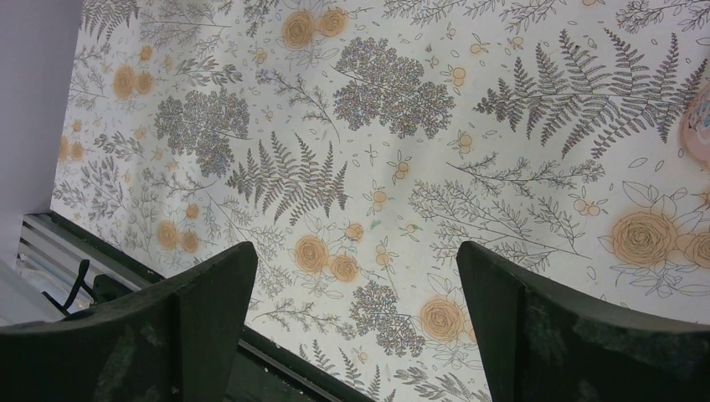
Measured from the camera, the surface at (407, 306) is 35 cm away.
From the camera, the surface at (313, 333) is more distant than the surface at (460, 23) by 7 cm.
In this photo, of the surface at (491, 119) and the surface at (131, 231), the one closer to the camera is the surface at (491, 119).
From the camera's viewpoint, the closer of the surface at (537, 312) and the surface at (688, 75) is the surface at (537, 312).
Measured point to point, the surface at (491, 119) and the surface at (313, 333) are 28 cm apart.
